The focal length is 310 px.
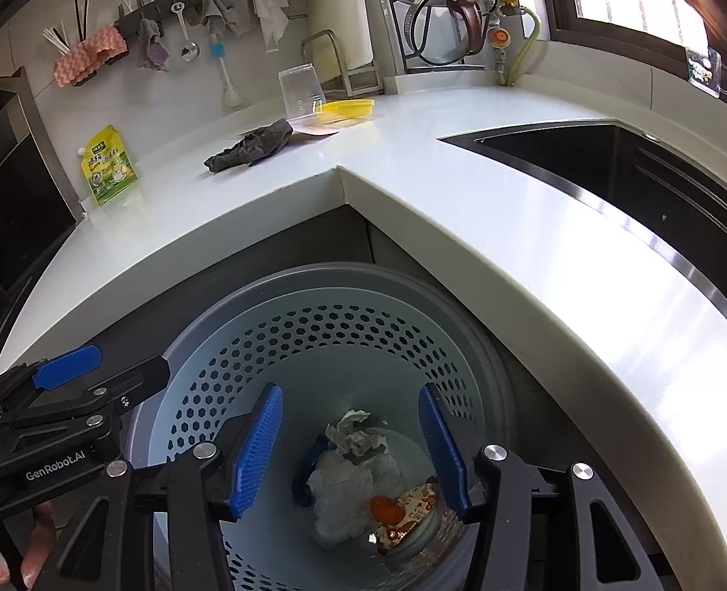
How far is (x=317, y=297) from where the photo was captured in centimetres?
26.3

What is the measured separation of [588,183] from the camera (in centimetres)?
35.7

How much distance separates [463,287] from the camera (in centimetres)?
15.2

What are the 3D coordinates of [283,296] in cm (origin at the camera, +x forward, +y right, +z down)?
(26.2, -6.9, 0.1)

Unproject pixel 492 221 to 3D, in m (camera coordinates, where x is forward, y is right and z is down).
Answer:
(0.145, 0.065, -0.038)

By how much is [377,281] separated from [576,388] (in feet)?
0.528

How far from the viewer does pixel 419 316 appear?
21.9cm

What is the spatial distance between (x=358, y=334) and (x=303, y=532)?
265mm

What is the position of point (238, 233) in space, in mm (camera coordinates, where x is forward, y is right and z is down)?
(234, -100, -52)

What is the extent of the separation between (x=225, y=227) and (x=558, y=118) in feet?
1.421

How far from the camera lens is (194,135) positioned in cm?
60.3

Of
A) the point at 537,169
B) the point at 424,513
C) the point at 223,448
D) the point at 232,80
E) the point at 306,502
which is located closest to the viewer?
the point at 223,448

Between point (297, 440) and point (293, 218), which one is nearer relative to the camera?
point (293, 218)

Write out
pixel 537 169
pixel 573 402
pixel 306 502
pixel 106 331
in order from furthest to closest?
pixel 306 502
pixel 106 331
pixel 537 169
pixel 573 402

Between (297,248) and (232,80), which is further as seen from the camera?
(232,80)

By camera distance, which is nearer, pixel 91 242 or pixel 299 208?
pixel 299 208

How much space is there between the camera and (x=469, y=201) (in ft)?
0.535

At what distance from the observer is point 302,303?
269 millimetres

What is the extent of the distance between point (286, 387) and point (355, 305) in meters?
0.138

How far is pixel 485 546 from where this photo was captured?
43 millimetres

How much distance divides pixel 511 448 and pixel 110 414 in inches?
6.95

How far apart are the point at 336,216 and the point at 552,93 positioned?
623 mm

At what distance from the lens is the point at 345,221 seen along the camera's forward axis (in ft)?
0.918
